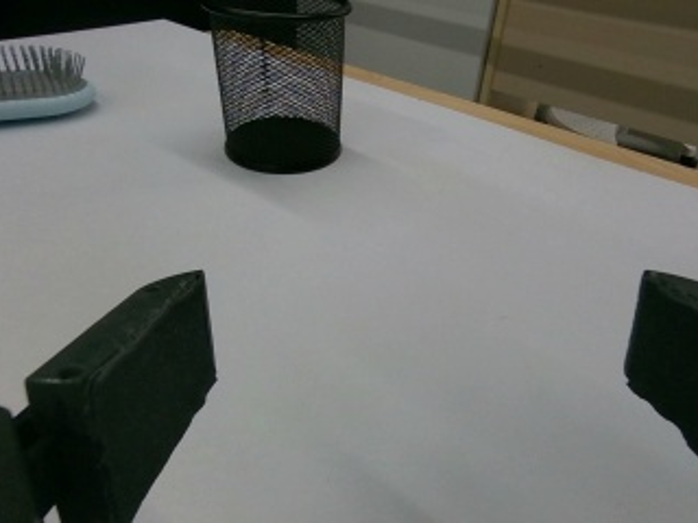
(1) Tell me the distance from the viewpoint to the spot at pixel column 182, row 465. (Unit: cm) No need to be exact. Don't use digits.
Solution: Fifteen centimetres
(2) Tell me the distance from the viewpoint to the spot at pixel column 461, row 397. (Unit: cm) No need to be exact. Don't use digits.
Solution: Eighteen centimetres
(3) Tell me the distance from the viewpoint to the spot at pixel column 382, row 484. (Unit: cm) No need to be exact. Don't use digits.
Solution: Fifteen centimetres
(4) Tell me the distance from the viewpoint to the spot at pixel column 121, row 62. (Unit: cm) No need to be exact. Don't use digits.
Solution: Forty-nine centimetres
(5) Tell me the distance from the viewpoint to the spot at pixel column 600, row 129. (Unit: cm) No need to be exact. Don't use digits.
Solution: One hundred seventy-two centimetres
